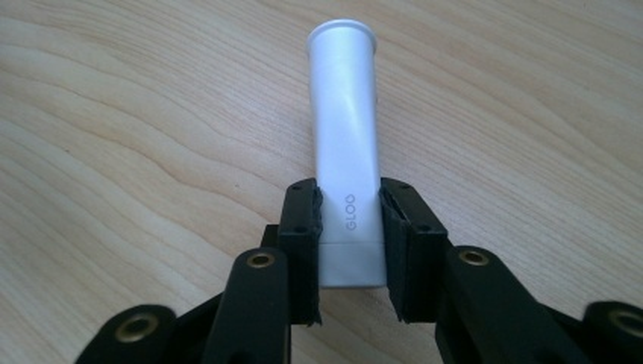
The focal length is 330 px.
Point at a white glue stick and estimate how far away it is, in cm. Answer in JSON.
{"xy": [341, 38], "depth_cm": 9.1}
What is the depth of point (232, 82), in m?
0.158
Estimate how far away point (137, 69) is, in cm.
16.1
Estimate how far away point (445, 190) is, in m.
0.139
